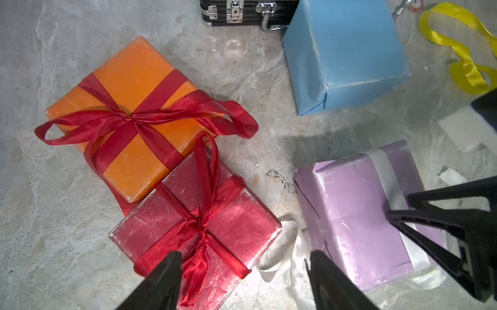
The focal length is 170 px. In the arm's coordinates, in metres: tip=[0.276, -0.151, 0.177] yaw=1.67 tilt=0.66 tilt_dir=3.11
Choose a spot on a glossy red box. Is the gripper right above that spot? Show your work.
Glossy red box: pixel (236, 233)
Where the gripper would land: (236, 225)
Gap right in the picture ≈ 0.000 m
Gap up in the picture ≈ -0.008 m
Picture right, in the arm's axes = (cos(yaw), sin(yaw)) = (cos(1.67), sin(1.67)) = (-0.099, 0.995)
Picture up, in the arm's axes = (-sin(yaw), cos(yaw)) = (-0.995, -0.099)
Move = gap right * picture right + gap up * picture up = 0.000 * (-0.099, 0.995) + (-0.008) * (-0.995, -0.099) = (0.008, 0.001) m
Target = tip + move = (0.276, -0.151) + (0.008, 0.001) = (0.284, -0.150) m
Distance to move = sqrt(0.008^2 + 0.001^2) = 0.008 m
Lined up (within 0.02 m)? 0.008 < 0.02, so yes
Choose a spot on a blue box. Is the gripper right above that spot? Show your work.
Blue box: pixel (344, 53)
Where the gripper would land: (236, 225)
Gap right in the picture ≈ 0.142 m
Gap up in the picture ≈ 0.201 m
Picture right, in the arm's axes = (cos(yaw), sin(yaw)) = (cos(1.67), sin(1.67)) = (-0.099, 0.995)
Picture up, in the arm's axes = (-sin(yaw), cos(yaw)) = (-0.995, -0.099)
Move = gap right * picture right + gap up * picture up = 0.142 * (-0.099, 0.995) + 0.201 * (-0.995, -0.099) = (-0.214, 0.121) m
Target = tip + move = (0.276, -0.151) + (-0.214, 0.121) = (0.062, -0.030) m
Distance to move = sqrt((-0.214)^2 + 0.121^2) = 0.246 m
Lined up (within 0.02 m)? 0.246 >= 0.02, so no
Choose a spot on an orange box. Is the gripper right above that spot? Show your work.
Orange box: pixel (140, 63)
Where the gripper would land: (236, 225)
Gap right in the picture ≈ -0.114 m
Gap up in the picture ≈ 0.172 m
Picture right, in the arm's axes = (cos(yaw), sin(yaw)) = (cos(1.67), sin(1.67)) = (-0.099, 0.995)
Picture up, in the arm's axes = (-sin(yaw), cos(yaw)) = (-0.995, -0.099)
Move = gap right * picture right + gap up * picture up = -0.114 * (-0.099, 0.995) + 0.172 * (-0.995, -0.099) = (-0.160, -0.130) m
Target = tip + move = (0.276, -0.151) + (-0.160, -0.130) = (0.116, -0.281) m
Distance to move = sqrt((-0.160)^2 + (-0.130)^2) = 0.206 m
Lined up (within 0.02 m)? 0.206 >= 0.02, so no
